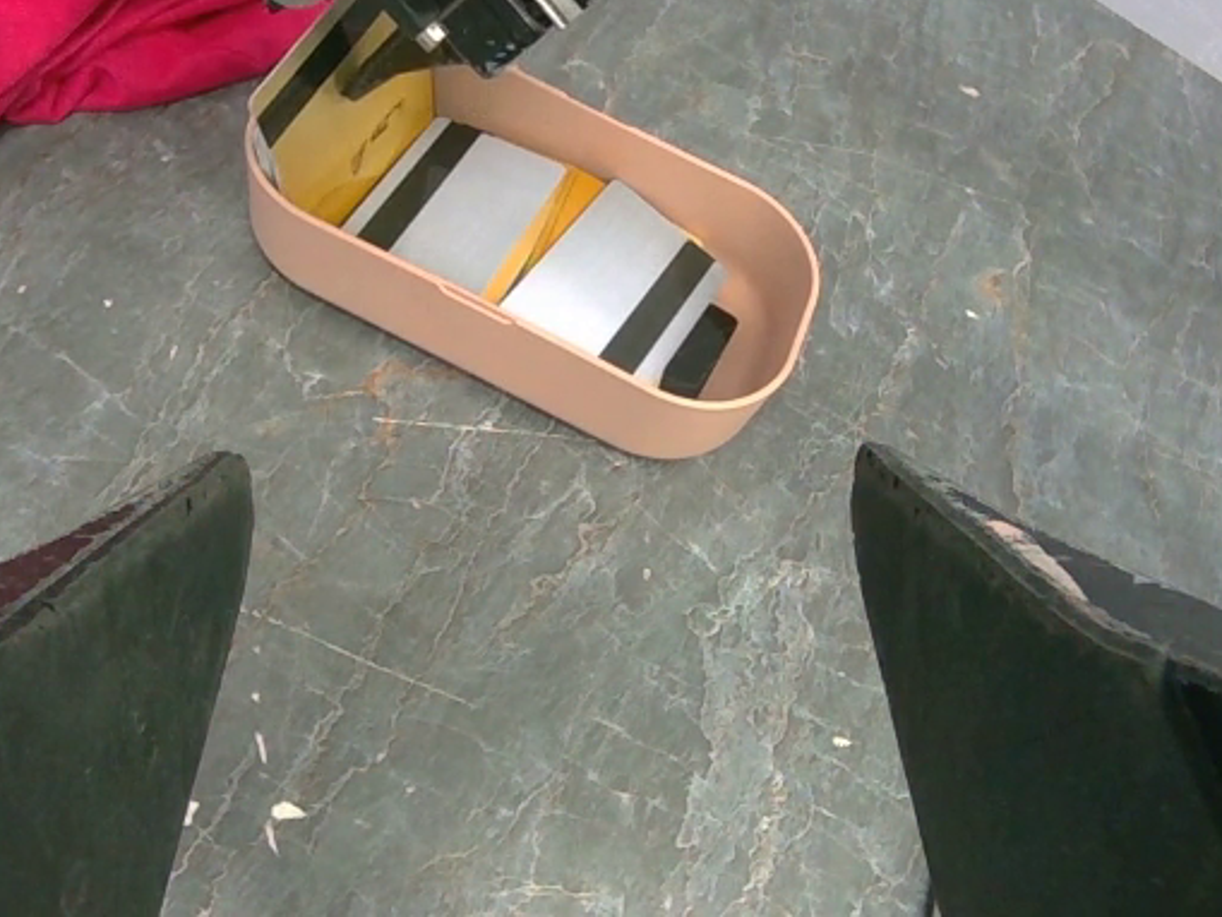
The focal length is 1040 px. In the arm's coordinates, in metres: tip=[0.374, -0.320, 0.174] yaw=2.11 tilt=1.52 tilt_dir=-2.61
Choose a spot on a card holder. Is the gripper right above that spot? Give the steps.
Card holder: at (661, 426)
Spot straight below the gripper: (433, 769)
Offset right in the image ~ 0.058 m
Offset up in the image ~ 0.093 m
Image right, in the arm's axes = (cos(yaw), sin(yaw)) = (cos(2.11), sin(2.11)) = (-0.513, 0.858)
Image up, in the arm's axes = (-sin(yaw), cos(yaw)) = (-0.858, -0.513)
Move = offset right * image right + offset up * image up = 0.058 * (-0.513, 0.858) + 0.093 * (-0.858, -0.513) = (-0.110, 0.002) m
Goal = tip + move = (0.374, -0.320) + (-0.110, 0.002) = (0.264, -0.318) m
Length of the move = sqrt((-0.110)**2 + 0.002**2) = 0.110 m
Lined up (within 0.02 m)? 0.110 >= 0.02, so no
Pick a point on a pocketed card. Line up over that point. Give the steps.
Pocketed card: at (330, 147)
Spot straight below the gripper: (433, 769)
Offset right in the image ~ -0.051 m
Offset up in the image ~ 0.177 m
Image right, in the arm's axes = (cos(yaw), sin(yaw)) = (cos(2.11), sin(2.11)) = (-0.513, 0.858)
Image up, in the arm's axes = (-sin(yaw), cos(yaw)) = (-0.858, -0.513)
Move = offset right * image right + offset up * image up = -0.051 * (-0.513, 0.858) + 0.177 * (-0.858, -0.513) = (-0.126, -0.135) m
Goal = tip + move = (0.374, -0.320) + (-0.126, -0.135) = (0.248, -0.455) m
Length of the move = sqrt((-0.126)**2 + (-0.135)**2) = 0.185 m
Lined up already (within 0.02 m)? 0.185 >= 0.02, so no
